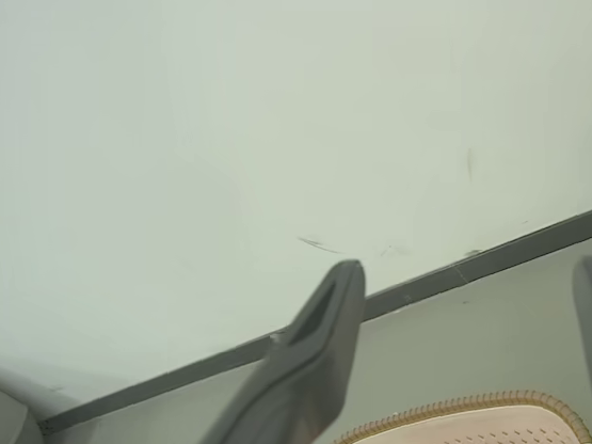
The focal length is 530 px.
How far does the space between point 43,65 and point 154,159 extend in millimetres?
150

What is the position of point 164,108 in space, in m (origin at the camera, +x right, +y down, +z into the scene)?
(-0.144, -0.131, 0.682)

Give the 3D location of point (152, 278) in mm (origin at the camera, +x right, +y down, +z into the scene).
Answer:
(-214, 89, 906)

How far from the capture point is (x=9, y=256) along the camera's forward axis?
94.6 cm

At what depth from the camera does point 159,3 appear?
595mm

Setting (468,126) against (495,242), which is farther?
(495,242)

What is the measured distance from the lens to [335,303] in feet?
0.31

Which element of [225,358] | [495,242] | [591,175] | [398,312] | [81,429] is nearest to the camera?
[591,175]

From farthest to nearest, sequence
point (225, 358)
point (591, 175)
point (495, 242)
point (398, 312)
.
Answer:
point (225, 358)
point (398, 312)
point (495, 242)
point (591, 175)

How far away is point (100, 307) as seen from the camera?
3.253ft

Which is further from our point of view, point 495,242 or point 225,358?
point 225,358

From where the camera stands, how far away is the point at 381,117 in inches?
24.13

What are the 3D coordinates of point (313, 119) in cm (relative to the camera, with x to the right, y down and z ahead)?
(2.3, -11.9, 63.7)

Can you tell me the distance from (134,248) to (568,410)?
0.67 metres

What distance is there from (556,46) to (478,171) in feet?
0.58

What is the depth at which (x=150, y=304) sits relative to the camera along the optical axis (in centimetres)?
95.5

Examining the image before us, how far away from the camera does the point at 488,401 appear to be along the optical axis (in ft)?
1.38

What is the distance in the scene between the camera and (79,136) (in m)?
0.74

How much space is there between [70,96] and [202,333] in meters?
0.45

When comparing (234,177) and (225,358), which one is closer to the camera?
(234,177)

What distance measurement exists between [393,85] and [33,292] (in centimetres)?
72.3

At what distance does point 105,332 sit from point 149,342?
0.253 ft

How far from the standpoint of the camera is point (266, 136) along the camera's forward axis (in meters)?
0.67
